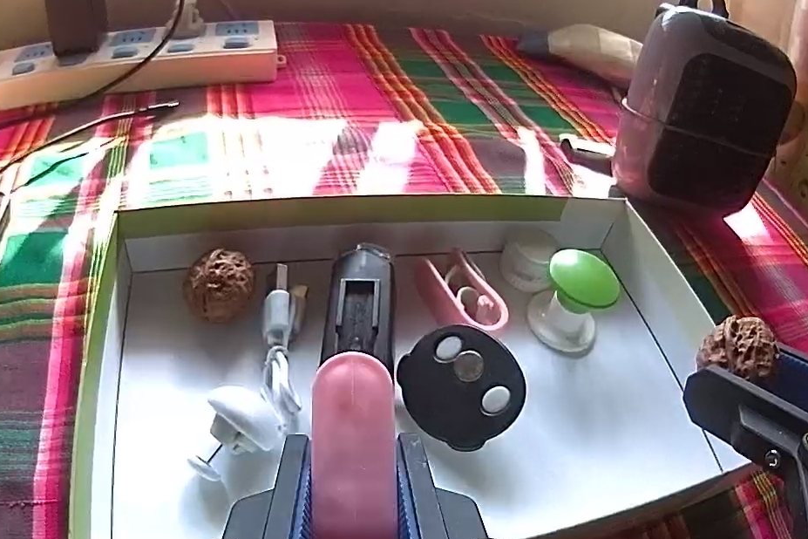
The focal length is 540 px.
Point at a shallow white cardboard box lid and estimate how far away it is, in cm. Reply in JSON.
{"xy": [657, 252], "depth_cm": 22.4}
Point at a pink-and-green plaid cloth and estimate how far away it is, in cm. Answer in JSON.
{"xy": [47, 287], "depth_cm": 21.5}
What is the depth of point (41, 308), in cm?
20.7
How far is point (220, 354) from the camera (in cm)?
20.1
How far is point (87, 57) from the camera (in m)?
0.328
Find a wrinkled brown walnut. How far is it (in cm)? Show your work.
Position in the image: (221, 283)
Edge pixels: (219, 248), (219, 323)
Span in pixels = 323 - 248 = 75 px
True span ~ 2.9 cm
Distance = focal length * true span / span in pixels = 540 * 2.9 / 75 = 20.9 cm
